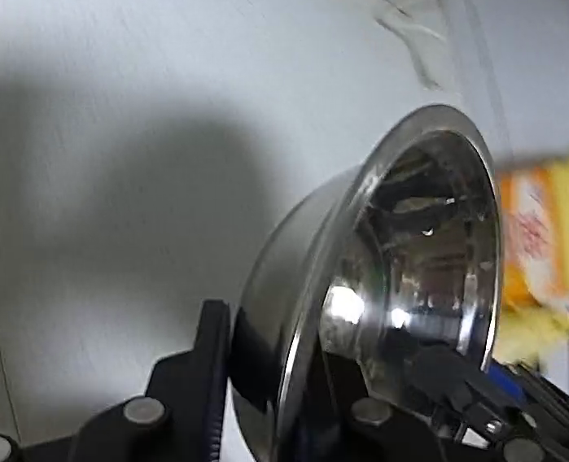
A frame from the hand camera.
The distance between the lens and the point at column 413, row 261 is 16.7 cm.
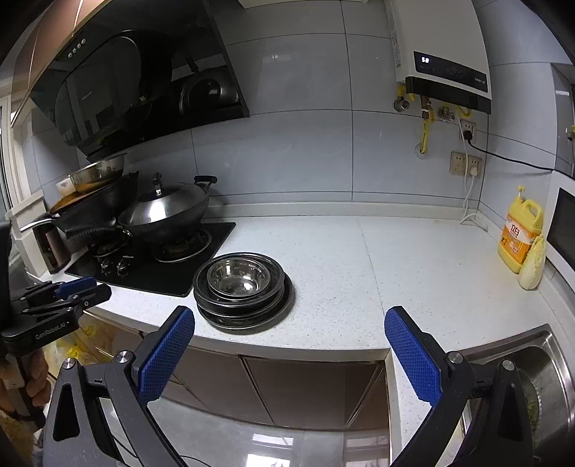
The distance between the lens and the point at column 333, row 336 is 37.1 cm.
